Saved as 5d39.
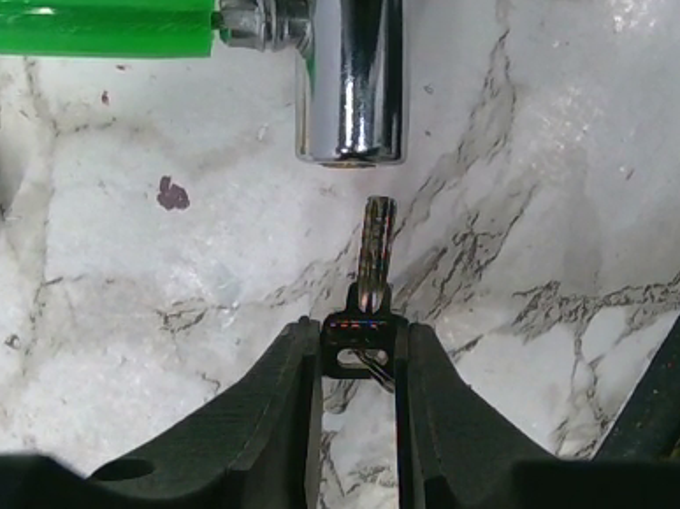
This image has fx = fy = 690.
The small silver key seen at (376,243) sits 0.161 m from the camera.
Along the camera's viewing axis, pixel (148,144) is 0.185 m out.
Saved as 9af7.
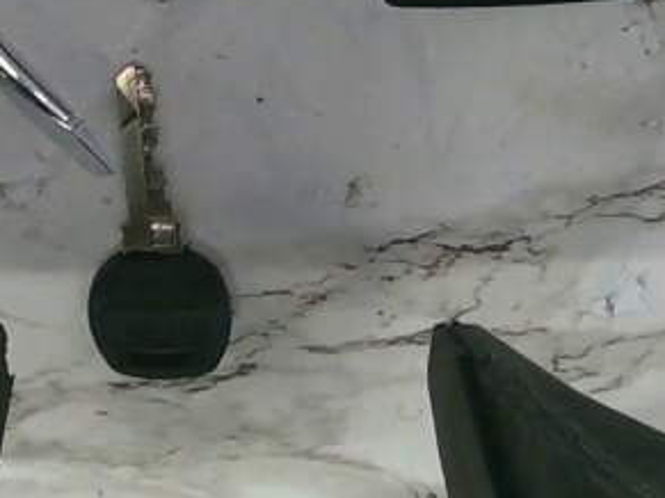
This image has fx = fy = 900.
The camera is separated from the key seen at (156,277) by 0.161 m.
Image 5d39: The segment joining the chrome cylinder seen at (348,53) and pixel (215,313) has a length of 0.096 m.
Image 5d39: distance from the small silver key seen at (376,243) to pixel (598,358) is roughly 0.078 m
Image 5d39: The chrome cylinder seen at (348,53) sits 0.118 m from the camera.
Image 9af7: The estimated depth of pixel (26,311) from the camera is 0.169 m.
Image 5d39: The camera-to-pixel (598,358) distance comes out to 0.190 m.
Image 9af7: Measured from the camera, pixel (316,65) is 0.144 m away.
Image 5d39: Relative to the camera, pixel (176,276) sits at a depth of 0.191 m.
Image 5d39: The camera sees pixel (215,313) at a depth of 0.192 m.
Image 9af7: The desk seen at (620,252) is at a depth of 0.170 m.
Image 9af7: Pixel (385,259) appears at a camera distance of 0.167 m.
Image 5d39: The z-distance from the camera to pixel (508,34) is 0.177 m.
